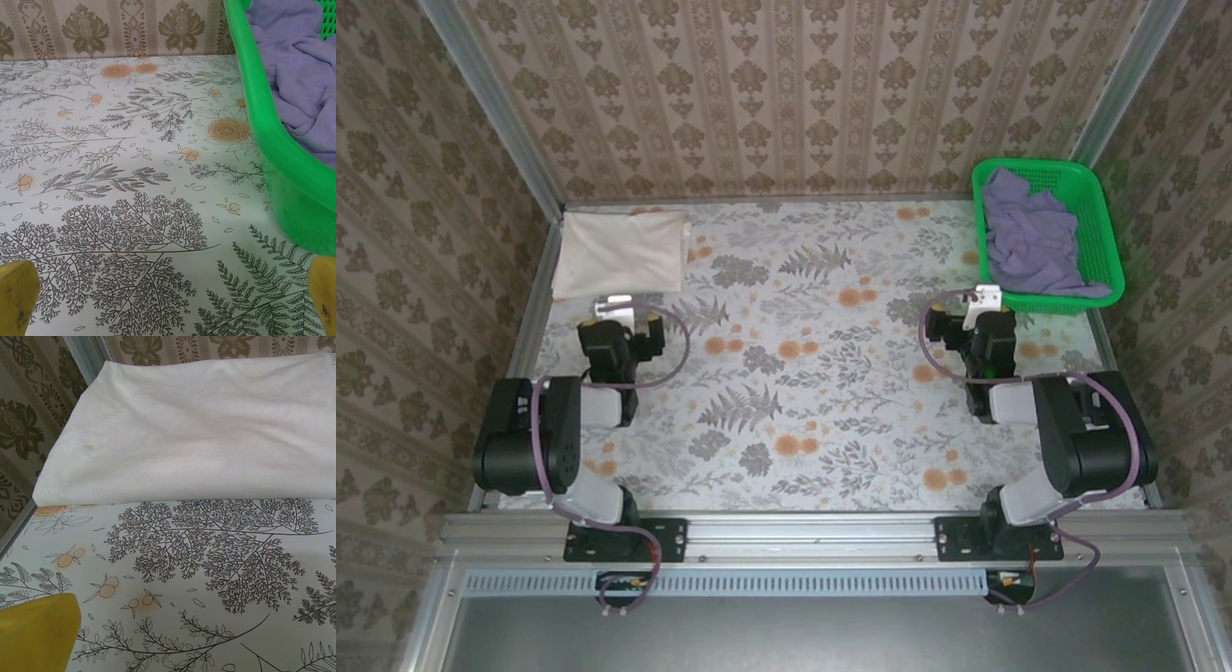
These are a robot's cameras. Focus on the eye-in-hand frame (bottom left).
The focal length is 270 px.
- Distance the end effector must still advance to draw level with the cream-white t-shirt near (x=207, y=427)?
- Still 6.9 inches.
